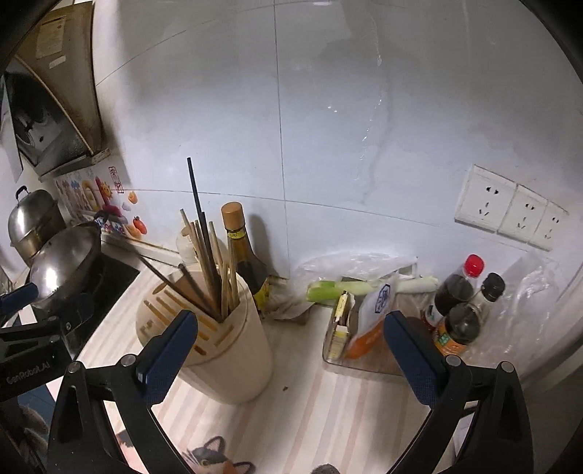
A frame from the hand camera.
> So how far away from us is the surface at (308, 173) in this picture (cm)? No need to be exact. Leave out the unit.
30
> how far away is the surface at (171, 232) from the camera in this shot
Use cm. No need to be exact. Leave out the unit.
49
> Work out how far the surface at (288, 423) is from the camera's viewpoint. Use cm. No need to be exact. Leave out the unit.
29
